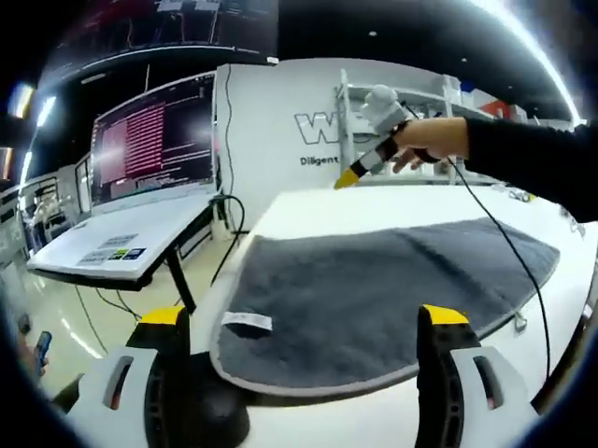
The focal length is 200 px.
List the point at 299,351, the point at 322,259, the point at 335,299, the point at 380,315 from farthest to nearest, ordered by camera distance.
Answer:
the point at 322,259 → the point at 335,299 → the point at 380,315 → the point at 299,351

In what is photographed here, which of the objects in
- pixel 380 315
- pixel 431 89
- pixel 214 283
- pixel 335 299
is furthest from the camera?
pixel 431 89

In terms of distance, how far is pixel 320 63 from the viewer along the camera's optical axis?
2241 mm

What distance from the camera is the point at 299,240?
1.422ft

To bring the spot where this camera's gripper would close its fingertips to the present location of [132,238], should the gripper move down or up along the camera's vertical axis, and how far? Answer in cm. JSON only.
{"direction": "up", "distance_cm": 3.6}

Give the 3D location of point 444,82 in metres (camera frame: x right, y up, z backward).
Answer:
(2.038, 2.028, -1.742)

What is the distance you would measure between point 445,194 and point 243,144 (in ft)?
8.077

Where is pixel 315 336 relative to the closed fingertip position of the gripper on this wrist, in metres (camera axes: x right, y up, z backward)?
(0.015, -0.064, -0.054)

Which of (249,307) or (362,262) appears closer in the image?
(249,307)

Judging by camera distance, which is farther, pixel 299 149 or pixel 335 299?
pixel 299 149

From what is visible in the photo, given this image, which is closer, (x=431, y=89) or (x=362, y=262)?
(x=362, y=262)

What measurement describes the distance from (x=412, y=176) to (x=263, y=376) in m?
2.776

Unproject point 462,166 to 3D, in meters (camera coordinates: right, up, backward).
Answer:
(2.531, 0.898, -2.280)

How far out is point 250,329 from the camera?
0.594ft

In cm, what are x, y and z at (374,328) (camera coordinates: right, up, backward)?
(7.6, -11.1, -17.9)

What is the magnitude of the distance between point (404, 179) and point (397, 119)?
8.086 feet

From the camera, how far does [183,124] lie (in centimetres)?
28.1

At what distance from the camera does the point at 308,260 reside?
13.36 inches

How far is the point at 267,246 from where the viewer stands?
406 mm

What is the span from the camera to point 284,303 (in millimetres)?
232

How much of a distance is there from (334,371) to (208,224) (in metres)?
2.712

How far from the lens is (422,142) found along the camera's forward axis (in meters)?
0.233

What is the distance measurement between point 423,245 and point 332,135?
2.584 meters

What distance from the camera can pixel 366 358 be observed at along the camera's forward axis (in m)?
0.144

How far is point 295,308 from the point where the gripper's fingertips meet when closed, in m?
0.111

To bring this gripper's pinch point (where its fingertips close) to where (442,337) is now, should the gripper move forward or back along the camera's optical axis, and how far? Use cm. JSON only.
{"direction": "back", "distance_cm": 6.1}

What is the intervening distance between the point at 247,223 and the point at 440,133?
278.2cm
